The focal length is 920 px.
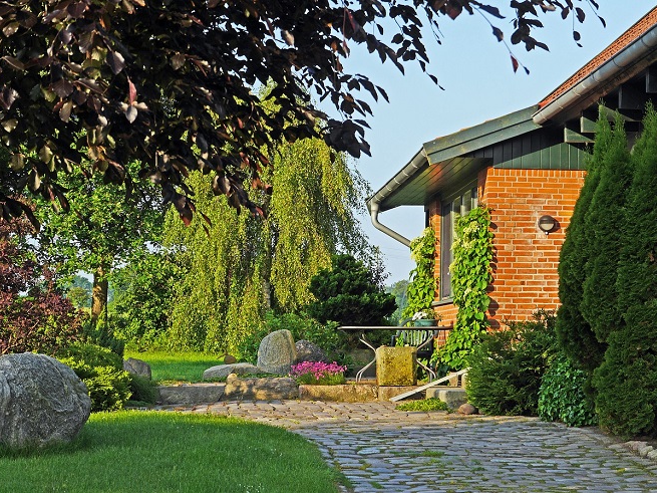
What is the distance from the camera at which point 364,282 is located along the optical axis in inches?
779

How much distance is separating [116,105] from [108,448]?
507cm

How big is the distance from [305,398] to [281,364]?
217 centimetres

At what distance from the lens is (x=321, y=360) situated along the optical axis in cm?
1583

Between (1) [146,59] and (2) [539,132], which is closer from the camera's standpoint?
(1) [146,59]

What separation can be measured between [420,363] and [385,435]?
4.50 m

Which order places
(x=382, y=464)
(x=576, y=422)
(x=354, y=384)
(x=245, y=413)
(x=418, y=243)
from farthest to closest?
1. (x=418, y=243)
2. (x=354, y=384)
3. (x=245, y=413)
4. (x=576, y=422)
5. (x=382, y=464)

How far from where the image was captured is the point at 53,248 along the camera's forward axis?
25.0m

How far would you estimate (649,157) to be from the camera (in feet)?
25.6

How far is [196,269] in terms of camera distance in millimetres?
22738

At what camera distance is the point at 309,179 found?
2326 centimetres

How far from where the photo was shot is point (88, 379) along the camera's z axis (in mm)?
10973

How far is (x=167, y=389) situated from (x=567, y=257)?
654 centimetres

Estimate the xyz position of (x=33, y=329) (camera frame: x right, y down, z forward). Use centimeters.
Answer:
(-344, 97, 1071)

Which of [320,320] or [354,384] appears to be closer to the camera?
[354,384]

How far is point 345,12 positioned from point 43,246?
23383 millimetres

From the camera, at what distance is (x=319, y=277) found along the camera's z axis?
65.8 ft

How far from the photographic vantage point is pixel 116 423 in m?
9.23

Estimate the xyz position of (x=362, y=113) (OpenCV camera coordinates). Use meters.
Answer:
(0.14, -0.53, 3.68)

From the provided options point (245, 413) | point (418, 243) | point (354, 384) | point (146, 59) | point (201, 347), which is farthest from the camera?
point (201, 347)

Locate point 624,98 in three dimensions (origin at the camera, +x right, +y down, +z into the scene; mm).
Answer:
(3002, -1496, 9332)

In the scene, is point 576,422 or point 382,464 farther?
point 576,422

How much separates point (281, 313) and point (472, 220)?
1188 centimetres
